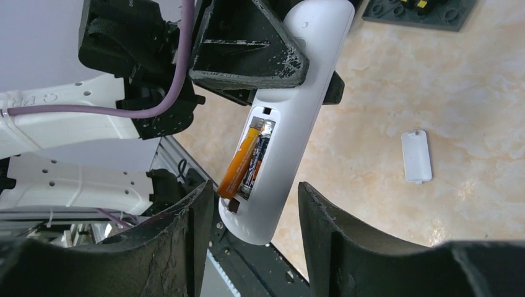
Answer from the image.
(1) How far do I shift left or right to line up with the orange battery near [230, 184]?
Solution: 1.4 centimeters left.
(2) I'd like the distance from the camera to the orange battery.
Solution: 14.9 centimeters, roughly.
